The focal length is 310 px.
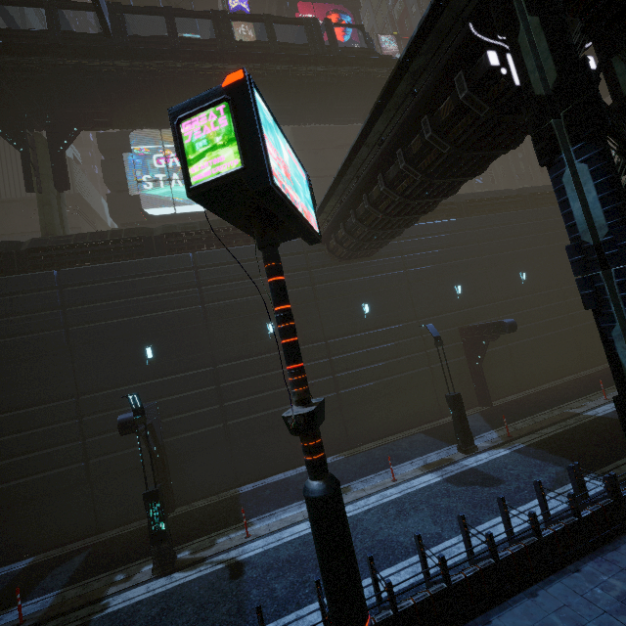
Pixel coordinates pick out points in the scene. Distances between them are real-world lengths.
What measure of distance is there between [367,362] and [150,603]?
1289cm

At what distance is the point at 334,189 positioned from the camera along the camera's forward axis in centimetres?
1325

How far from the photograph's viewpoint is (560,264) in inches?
897

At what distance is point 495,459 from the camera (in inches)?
481

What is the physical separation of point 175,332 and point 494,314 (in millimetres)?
19273

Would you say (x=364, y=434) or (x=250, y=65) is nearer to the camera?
(x=364, y=434)

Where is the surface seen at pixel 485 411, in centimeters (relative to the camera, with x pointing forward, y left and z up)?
(1798, -992, -565)

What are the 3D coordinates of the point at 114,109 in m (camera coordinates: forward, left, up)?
(19.88, 12.58, 12.95)

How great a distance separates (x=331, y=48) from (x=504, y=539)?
89.8 ft

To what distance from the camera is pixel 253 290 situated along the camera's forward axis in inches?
658

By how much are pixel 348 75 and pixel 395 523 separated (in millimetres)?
25775

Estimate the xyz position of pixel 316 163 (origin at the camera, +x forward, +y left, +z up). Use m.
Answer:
(30.95, -0.34, 14.75)

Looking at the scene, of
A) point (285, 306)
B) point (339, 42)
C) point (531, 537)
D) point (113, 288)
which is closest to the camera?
point (285, 306)

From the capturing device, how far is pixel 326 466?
15.1 feet

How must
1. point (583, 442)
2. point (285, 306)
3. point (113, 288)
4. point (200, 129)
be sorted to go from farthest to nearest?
1. point (113, 288)
2. point (583, 442)
3. point (285, 306)
4. point (200, 129)

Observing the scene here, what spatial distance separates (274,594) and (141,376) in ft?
35.7

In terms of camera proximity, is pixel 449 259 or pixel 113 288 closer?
pixel 113 288

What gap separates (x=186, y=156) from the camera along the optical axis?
3.94 metres

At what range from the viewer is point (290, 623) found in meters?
6.96

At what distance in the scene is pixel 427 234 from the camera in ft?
65.8

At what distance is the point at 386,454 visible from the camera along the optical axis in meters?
15.1

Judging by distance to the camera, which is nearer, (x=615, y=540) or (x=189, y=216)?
(x=615, y=540)

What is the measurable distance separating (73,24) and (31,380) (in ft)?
243
